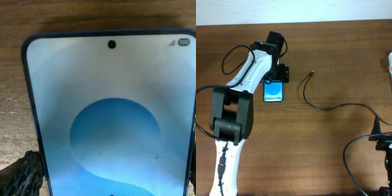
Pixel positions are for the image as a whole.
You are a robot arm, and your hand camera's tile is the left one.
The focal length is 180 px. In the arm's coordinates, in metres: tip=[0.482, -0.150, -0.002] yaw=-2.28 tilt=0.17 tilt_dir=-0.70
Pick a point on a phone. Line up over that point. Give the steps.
Phone: at (113, 109)
Going straight down, the gripper lands at: (116, 160)
Offset right in the image ≈ -0.002 m
Offset up in the image ≈ 0.034 m
Image right, in the arm's axes = (cos(yaw), sin(yaw)) = (cos(-2.28), sin(-2.28)) = (-0.651, -0.759)
Image up, in the arm's axes = (-sin(yaw), cos(yaw)) = (0.759, -0.651)
Move = offset right · image right + offset up · image up = -0.002 · (-0.651, -0.759) + 0.034 · (0.759, -0.651) = (0.027, -0.021) m
Target = tip + move = (0.482, -0.150) + (0.027, -0.021) = (0.509, -0.171) m
Length of the move = √(0.027² + (-0.021)²) = 0.034 m
Lined up before the move (within 0.02 m)? 0.034 ≥ 0.02, so no
